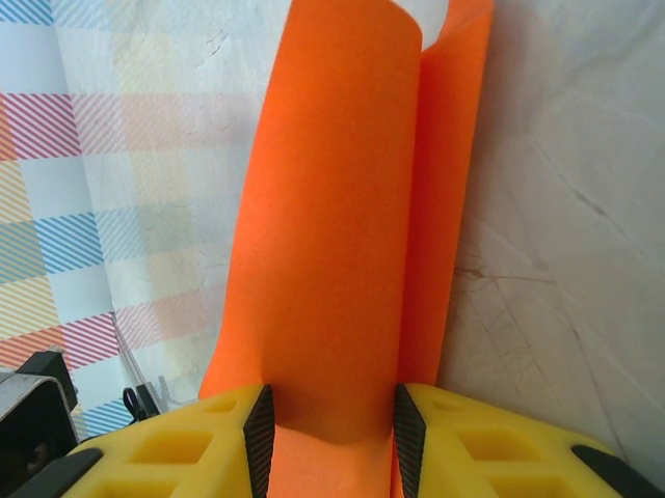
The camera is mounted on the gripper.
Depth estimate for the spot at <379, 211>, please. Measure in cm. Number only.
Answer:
7.7
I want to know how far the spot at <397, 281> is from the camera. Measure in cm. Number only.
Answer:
8.2
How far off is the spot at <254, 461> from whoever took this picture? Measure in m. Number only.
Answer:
0.075
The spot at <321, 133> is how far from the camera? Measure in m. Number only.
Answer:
0.075
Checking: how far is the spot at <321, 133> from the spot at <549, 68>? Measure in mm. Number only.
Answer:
37
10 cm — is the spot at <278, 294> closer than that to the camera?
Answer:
Yep.
